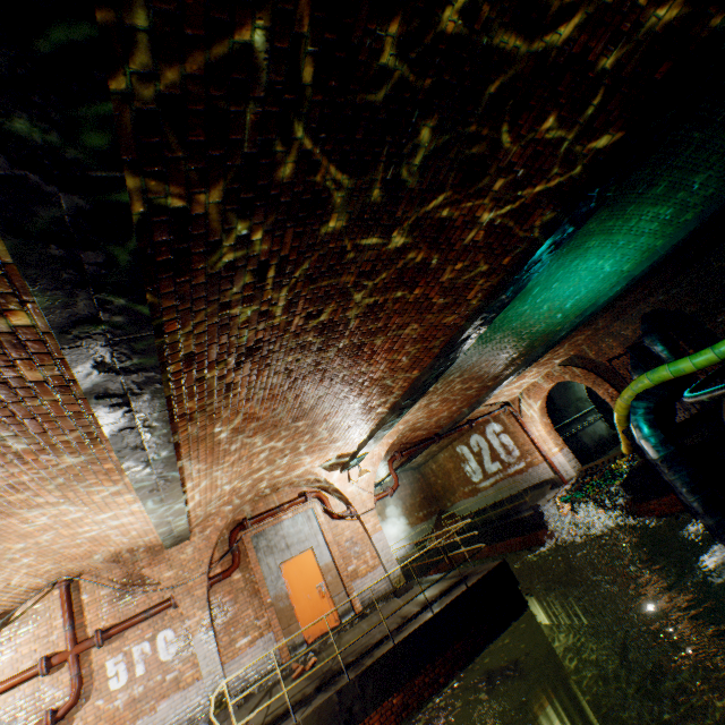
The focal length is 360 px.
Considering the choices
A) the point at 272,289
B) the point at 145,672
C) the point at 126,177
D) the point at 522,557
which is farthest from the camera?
the point at 522,557

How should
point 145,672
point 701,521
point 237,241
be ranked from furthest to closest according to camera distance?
1. point 145,672
2. point 701,521
3. point 237,241

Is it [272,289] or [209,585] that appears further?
[209,585]

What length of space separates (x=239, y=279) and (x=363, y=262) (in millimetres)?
1428

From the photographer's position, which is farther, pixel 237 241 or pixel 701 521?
pixel 701 521

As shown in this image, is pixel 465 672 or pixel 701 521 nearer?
pixel 701 521

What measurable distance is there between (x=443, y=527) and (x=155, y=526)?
19096 mm

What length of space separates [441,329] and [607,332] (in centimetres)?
1062

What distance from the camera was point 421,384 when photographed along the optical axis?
734cm

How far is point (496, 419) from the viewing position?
60.5ft

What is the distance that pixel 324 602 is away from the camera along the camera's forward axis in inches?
408

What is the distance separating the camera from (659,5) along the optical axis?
9.11ft

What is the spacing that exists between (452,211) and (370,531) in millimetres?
10574

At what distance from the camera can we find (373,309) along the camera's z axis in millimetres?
4918

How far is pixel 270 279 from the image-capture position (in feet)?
11.1

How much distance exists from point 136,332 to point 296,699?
9448 mm

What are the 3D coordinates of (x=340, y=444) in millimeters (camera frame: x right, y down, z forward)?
(-583, 2167, 9562)

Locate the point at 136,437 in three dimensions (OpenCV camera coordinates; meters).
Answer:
(-2.42, 0.81, 3.88)

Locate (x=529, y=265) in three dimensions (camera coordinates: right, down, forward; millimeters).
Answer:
(2274, -1318, 4934)

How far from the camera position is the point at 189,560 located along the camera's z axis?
9.35 meters

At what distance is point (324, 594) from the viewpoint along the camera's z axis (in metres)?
10.5

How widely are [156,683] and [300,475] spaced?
220 inches

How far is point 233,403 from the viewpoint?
4.99 m
